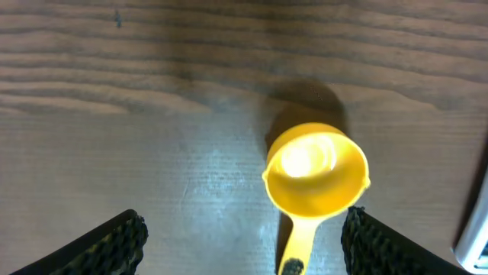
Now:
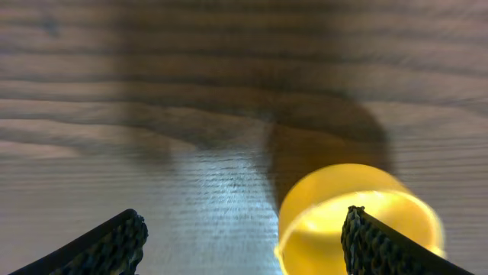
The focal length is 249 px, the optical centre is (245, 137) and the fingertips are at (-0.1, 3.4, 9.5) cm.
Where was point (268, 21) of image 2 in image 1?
[265, 24]
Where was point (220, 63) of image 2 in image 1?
[232, 51]
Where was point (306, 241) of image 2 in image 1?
[284, 182]
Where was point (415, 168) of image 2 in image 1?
[362, 132]
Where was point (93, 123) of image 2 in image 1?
[140, 89]
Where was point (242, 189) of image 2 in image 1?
[242, 142]
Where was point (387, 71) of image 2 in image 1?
[344, 63]
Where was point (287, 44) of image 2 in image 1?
[277, 41]
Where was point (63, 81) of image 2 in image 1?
[123, 58]
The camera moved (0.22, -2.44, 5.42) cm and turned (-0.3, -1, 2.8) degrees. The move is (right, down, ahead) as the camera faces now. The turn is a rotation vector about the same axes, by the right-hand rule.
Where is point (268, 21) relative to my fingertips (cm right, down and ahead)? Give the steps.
Match in image 1: (265, 24)
Lens distortion: small
Corrected for the turn = (265, 24) rotated by (0.3, 1, -2.8) degrees = (264, 21)
Disparity in x = 264 - 268 = -4 px, too small to triangulate
Depth by eye ≈ 11.0 cm
Right of the camera = (x - centre x) × depth / focal length = (268 - 245) × 11.0 / 249 = 1.0 cm
Down from the camera = (y - centre y) × depth / focal length = (21 - 137) × 11.0 / 249 = -5.1 cm
Offset = (right, down, depth) - fingertips = (1.0, -5.1, 11.0) - (-0.1, 3.4, 9.5) = (1.1, -8.5, 1.5) cm
Is that point where the fingertips would close? no
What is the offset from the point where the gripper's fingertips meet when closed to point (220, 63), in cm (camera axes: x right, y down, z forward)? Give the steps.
Match in image 1: (232, 51)
Lens distortion: small, but the shift is too small to rely on once the turn is undone
Depth by eye ≈ 11.4 cm
Right of the camera = (x - centre x) × depth / focal length = (220 - 245) × 11.4 / 249 = -1.1 cm
Down from the camera = (y - centre y) × depth / focal length = (63 - 137) × 11.4 / 249 = -3.4 cm
Offset = (right, down, depth) - fingertips = (-1.1, -3.4, 11.4) - (-0.1, 3.4, 9.5) = (-1.0, -6.8, 1.9) cm
Is that point where the fingertips would close? no
